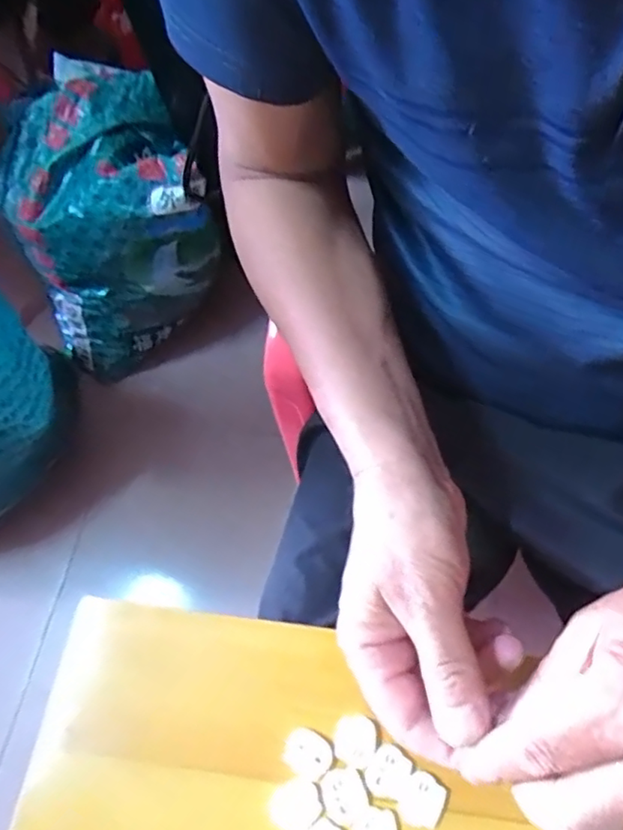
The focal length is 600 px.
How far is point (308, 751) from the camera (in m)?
0.296
